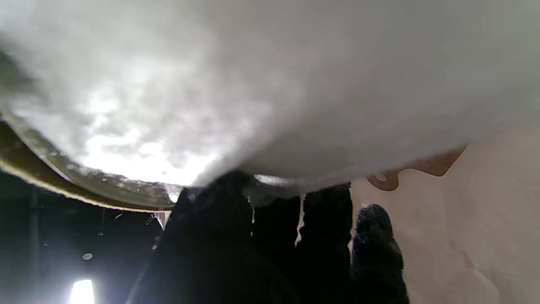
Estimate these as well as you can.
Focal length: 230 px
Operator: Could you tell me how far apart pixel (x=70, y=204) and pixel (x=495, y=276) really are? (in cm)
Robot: 482.6 cm
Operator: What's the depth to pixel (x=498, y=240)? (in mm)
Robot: 334 mm
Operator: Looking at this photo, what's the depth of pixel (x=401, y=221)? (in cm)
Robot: 42.3 cm
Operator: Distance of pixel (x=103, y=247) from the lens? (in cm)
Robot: 360.8 cm
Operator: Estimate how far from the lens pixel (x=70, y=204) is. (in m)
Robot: 3.658 m
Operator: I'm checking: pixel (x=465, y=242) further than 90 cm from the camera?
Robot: No
